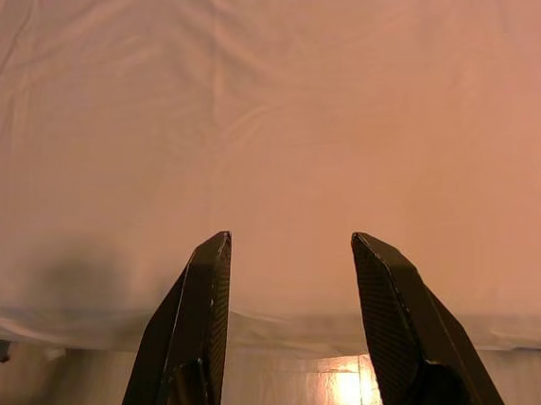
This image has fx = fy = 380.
Input: Depth to the point at (x=240, y=66), please. Report lengths in cm. Use a full sentence.
Output: In camera coordinates, the point at (x=240, y=66) has a depth of 44.5 centimetres.
Input: Depth to the point at (x=21, y=3), please. Report lengths in cm. Use a full sentence.
Output: In camera coordinates, the point at (x=21, y=3) has a depth of 49.3 centimetres.
Input: Depth to the point at (x=86, y=378), please. Report lengths in cm. Use a full sentence.
Output: In camera coordinates, the point at (x=86, y=378) has a depth of 86.1 centimetres.
Input: Depth to the point at (x=162, y=175), please. Report lengths in cm. Use a full sentence.
Output: In camera coordinates, the point at (x=162, y=175) has a depth of 39.9 centimetres.
Input: Depth to the point at (x=54, y=319), please. Report lengths in cm. Use a full sentence.
Output: In camera coordinates, the point at (x=54, y=319) has a depth of 36.8 centimetres.
Input: Depth to the point at (x=474, y=374), please. Report lengths in cm. Use a full sentence.
Output: In camera coordinates, the point at (x=474, y=374) has a depth of 6.8 centimetres.
Input: i need the depth for the point at (x=132, y=145)
Report lengths in cm. Use a full sentence.
Output: The distance between the lens and the point at (x=132, y=145) is 41.2 centimetres.
